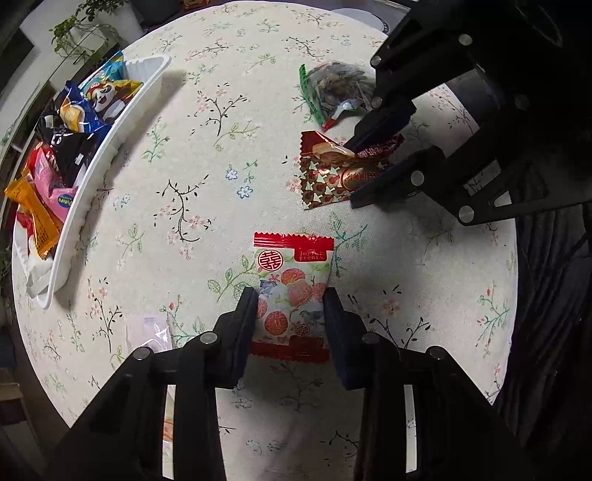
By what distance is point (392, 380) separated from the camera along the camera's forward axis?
5.3 centimetres

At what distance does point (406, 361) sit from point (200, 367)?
0.068 metres

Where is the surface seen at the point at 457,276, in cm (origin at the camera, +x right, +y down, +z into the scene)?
(10.6, 2.5, 11.4)

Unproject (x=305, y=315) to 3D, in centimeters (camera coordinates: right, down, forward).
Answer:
(0.8, 3.9, 11.0)

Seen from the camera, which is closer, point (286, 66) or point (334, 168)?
point (334, 168)

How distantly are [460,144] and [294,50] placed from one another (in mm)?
176

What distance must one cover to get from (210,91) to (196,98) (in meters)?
0.014

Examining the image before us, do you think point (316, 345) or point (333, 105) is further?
point (333, 105)

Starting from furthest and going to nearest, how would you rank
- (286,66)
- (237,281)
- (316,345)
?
(286,66), (237,281), (316,345)

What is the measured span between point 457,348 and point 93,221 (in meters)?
0.297

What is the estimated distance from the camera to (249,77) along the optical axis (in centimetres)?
16.6

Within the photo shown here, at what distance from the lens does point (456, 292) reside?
4.39 inches

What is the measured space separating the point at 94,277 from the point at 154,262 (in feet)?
0.241

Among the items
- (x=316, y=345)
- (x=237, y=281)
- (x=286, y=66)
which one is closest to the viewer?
(x=316, y=345)

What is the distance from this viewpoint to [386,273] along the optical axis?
123mm

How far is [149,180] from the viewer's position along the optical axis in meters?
0.151

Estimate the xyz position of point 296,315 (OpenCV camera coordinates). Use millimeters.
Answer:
(4, 39, 110)

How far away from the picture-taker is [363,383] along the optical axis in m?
0.064

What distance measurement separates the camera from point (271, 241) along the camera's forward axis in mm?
131

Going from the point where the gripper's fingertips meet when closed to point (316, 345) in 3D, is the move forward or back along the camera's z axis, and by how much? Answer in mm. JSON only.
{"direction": "back", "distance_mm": 25}

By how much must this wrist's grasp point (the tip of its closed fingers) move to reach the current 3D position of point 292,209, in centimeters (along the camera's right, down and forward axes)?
(0.3, -5.1, 0.7)

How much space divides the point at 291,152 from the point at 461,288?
14.4 centimetres

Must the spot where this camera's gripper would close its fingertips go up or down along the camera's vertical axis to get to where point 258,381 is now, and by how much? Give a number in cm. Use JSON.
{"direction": "down", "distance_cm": 5.1}

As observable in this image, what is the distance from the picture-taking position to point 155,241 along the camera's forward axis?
14.0 cm

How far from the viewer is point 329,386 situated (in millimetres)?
112

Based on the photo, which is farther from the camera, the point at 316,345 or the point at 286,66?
the point at 286,66

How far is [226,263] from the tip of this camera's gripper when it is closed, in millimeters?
42
